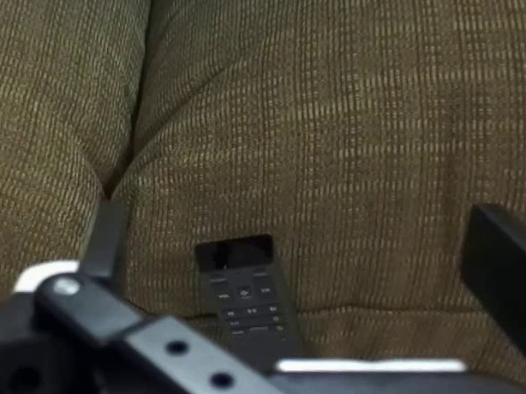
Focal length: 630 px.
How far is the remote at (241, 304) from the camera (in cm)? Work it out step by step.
Physical span: about 4.4 cm
Opposite edges: (216, 313), (286, 291)
Span in the image = sqrt((286 - 216)^2 + (313 - 291)^2) = 73 px
Depth = focal length * physical span / span in the image = 630 * 4.4 / 73 = 38.0 cm
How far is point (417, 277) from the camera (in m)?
0.382
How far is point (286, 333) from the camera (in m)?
0.377
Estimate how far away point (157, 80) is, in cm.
47.6
